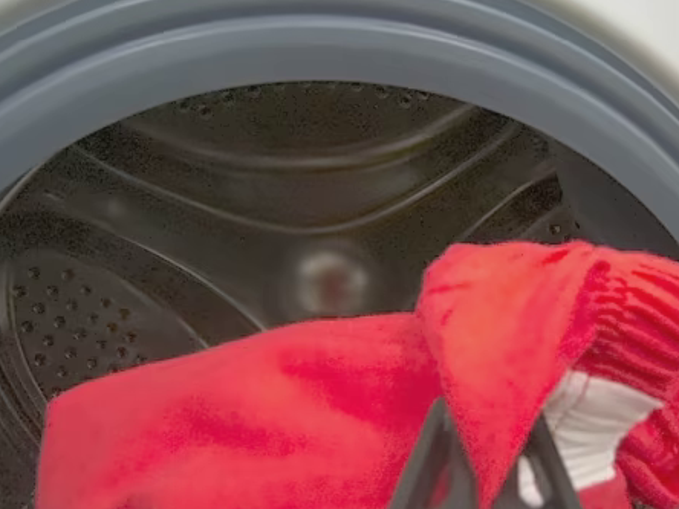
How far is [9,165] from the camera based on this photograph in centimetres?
21.4

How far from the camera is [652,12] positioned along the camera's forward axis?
0.687 feet

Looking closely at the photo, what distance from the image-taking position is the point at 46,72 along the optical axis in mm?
210

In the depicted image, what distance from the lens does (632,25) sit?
0.210 m

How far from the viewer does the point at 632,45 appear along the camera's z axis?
21.2 centimetres

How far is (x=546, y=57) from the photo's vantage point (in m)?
0.209

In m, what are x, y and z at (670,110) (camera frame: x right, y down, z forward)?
(0.101, -0.045, 0.219)

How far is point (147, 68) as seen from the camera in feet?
0.681

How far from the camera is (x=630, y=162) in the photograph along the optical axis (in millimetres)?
216

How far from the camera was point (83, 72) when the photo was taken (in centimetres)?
20.8
